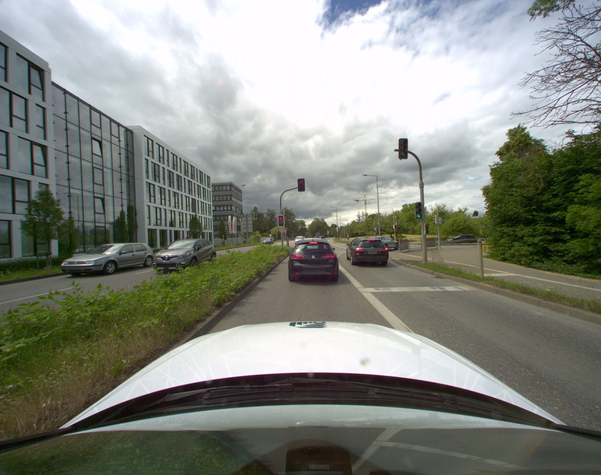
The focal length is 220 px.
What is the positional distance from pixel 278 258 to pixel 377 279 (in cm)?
701

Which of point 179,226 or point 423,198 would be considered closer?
point 423,198

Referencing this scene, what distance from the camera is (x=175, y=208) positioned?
4135 centimetres

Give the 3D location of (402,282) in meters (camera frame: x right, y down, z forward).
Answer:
(3.17, 1.48, 7.31)

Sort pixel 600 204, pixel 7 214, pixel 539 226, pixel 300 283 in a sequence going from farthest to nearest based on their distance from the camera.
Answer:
pixel 7 214 → pixel 539 226 → pixel 600 204 → pixel 300 283

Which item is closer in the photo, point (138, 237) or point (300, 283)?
point (300, 283)

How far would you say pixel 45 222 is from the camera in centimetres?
1661

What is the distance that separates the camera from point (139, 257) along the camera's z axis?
1220 cm

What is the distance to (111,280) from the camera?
8920 millimetres

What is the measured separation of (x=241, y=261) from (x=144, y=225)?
3212cm

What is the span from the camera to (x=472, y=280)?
680cm

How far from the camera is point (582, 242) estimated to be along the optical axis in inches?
328

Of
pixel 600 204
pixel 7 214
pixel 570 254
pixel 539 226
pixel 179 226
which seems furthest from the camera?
pixel 179 226

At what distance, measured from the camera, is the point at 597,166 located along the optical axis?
9046 mm

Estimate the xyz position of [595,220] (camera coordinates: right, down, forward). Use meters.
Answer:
(9.92, -0.51, 7.67)

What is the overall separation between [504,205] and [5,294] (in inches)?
846

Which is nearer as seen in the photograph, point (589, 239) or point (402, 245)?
point (589, 239)

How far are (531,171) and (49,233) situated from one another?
30012 millimetres

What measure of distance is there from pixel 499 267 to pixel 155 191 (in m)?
42.5

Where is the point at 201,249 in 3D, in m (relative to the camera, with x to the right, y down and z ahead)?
(-5.50, 0.70, 11.94)

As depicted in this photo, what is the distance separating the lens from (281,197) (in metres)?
21.3

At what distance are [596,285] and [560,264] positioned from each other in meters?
3.20

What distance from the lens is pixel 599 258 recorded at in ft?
25.6
